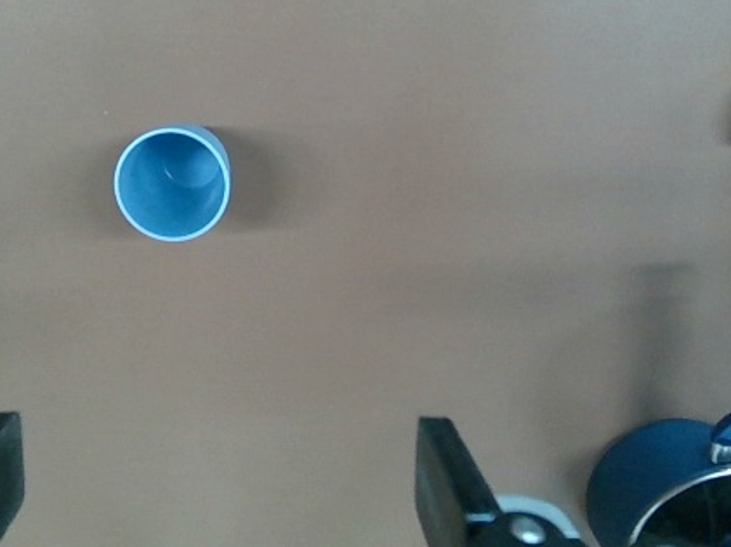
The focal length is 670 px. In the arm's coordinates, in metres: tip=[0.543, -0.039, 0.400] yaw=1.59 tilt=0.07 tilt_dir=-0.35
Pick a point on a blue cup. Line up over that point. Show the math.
Blue cup: pixel (174, 169)
Where the gripper would land: (264, 171)
Error right in the image ≈ -0.074 m
Error up in the image ≈ 0.003 m
Image right, in the arm's axes = (cos(yaw), sin(yaw)) = (cos(1.59), sin(1.59)) = (-0.019, 1.000)
Image up, in the arm's axes = (-sin(yaw), cos(yaw)) = (-1.000, -0.019)
Move = error right × image right + error up × image up = -0.074 × (-0.019, 1.000) + 0.003 × (-1.000, -0.019) = (-0.002, -0.074) m
Goal = tip + move = (0.543, -0.039) + (-0.002, -0.074) = (0.541, -0.113) m
Length of the move = √((-0.002)² + (-0.074)²) = 0.074 m
Lined up before moving (within 0.02 m)? 0.074 ≥ 0.02, so no
